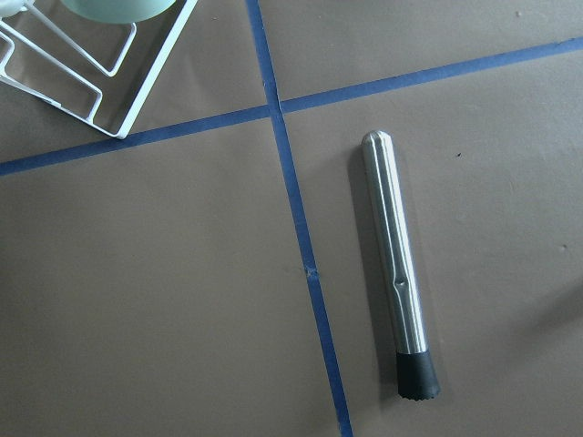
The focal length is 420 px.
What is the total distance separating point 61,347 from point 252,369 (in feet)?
0.51

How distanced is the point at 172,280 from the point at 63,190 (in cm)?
11.2

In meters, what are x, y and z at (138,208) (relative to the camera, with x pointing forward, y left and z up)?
(0.338, 0.123, 0.010)

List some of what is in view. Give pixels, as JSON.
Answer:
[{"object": "wire rack", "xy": [117, 134]}]

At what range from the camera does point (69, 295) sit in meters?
0.34

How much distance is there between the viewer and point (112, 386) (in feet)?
1.12

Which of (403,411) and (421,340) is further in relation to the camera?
(403,411)

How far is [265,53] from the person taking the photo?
0.34 m

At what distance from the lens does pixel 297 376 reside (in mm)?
345

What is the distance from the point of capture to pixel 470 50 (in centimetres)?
33.8

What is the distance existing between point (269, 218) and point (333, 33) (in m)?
0.16

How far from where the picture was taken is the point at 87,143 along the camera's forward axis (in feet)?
1.10

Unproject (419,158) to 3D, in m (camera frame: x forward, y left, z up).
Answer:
(0.341, -0.103, 0.050)

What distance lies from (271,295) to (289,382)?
7.3cm

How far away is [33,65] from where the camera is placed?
1.087 feet

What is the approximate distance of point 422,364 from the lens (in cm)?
32.3
